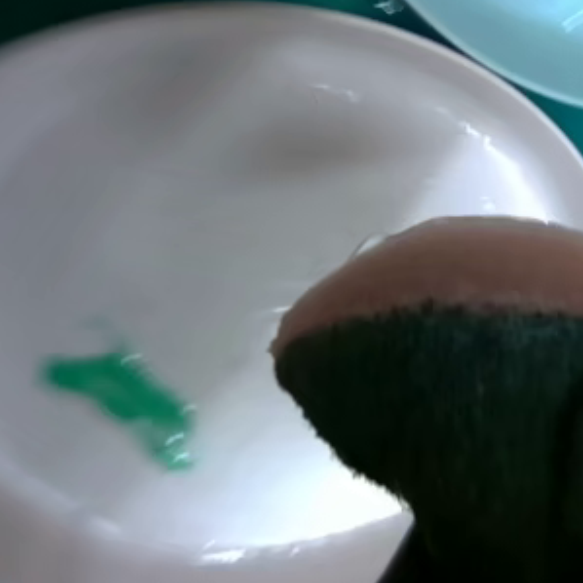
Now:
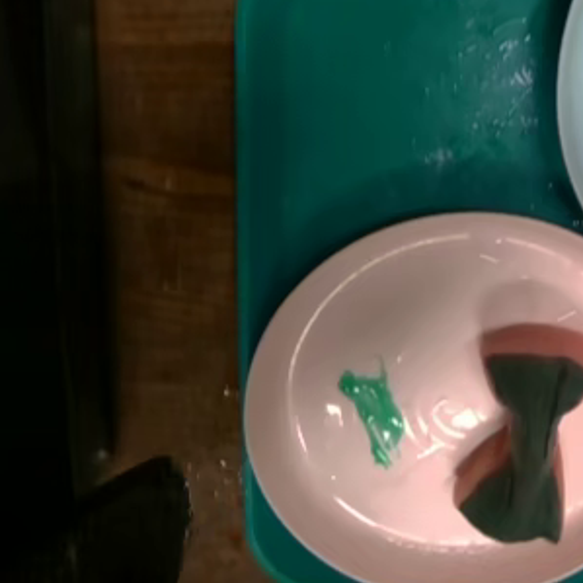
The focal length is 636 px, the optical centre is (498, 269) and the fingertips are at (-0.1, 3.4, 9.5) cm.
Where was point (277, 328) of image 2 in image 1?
out of view
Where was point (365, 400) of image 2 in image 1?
[112, 393]
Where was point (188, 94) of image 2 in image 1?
out of view
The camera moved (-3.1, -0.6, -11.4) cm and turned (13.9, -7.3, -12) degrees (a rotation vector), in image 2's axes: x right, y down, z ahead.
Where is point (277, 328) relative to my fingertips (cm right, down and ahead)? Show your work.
Same point in image 1: out of view, so can't triangulate
Depth ≈ 25.6 cm
Right of the camera = (x - centre x) * depth / focal length = (277 - 498) * 25.6 / 636 = -8.9 cm
Down from the camera = (y - centre y) * depth / focal length = (328 - 269) * 25.6 / 636 = 2.4 cm
From the fingertips = (right, down, depth) - fingertips = (-8.9, 2.4, 25.6) - (-0.1, 3.4, 9.5) = (-8.8, -1.0, 16.1) cm
Between the fingers? no
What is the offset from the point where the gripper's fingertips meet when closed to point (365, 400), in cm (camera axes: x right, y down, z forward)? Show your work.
Same point in image 1: (112, 393)
Lens distortion: small
Without the rotation = (112, 393) rotated by (-13.9, 7.3, 12) degrees = (163, 471)
Disparity in x = 163 - 365 = -202 px
Pixels from centre = 163 - 498 = -335 px
Depth = (focal length * move right - pixels from centre * move ahead) / disparity = (636 * (-3.1) - (-335) * (-11.4)) / (-202) = (-1971.6 - 3819) / (-202) = -5790.6 / (-202) = 28.7 cm
Right of the camera = (x - centre x) * depth / focal length = (365 - 498) * 28.7 / 636 = -6.0 cm
Down from the camera = (y - centre y) * depth / focal length = (400 - 269) * 28.7 / 636 = 5.9 cm
From the fingertips = (right, down, depth) - fingertips = (-6.0, 5.9, 28.7) - (-0.1, 3.4, 9.5) = (-5.9, 2.5, 19.2) cm
Between the fingers? no
